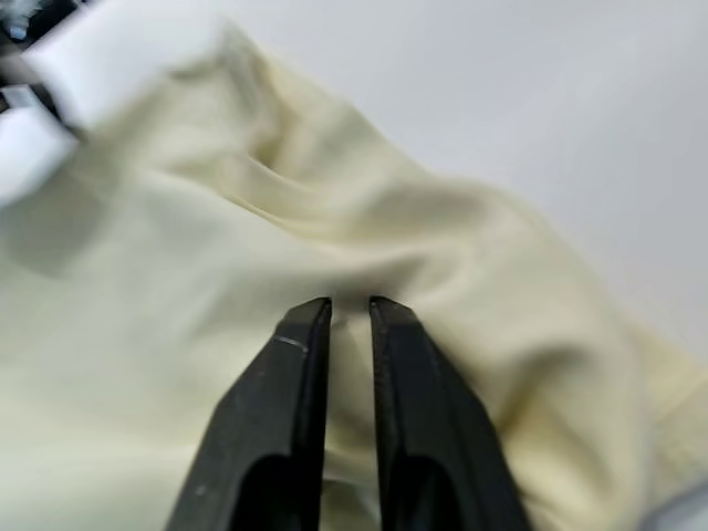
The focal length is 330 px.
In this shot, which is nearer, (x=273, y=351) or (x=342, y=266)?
(x=273, y=351)

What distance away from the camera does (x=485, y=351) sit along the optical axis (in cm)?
8.0

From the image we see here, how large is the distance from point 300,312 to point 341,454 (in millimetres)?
35

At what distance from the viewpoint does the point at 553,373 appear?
7.5cm

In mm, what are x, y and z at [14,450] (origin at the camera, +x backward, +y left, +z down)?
(-117, 122, 60)

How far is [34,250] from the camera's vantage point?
6.84 inches

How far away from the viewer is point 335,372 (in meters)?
0.088

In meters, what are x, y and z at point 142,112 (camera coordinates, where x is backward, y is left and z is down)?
(-0.202, 0.127, -0.104)

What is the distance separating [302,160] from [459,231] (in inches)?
2.78

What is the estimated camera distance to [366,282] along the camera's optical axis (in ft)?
0.322

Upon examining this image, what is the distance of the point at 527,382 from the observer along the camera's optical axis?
76mm

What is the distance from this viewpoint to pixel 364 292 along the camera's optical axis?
0.320 ft

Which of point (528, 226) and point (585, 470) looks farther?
point (528, 226)

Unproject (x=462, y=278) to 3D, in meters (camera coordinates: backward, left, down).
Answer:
(-0.093, -0.030, -0.002)

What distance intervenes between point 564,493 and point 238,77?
8.49 inches

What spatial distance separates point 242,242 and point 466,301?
0.074m

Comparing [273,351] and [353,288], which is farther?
[353,288]

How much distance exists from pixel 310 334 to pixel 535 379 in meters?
0.052

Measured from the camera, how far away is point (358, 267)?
0.099 m

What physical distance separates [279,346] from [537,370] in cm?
5.8

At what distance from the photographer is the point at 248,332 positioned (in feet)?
0.336
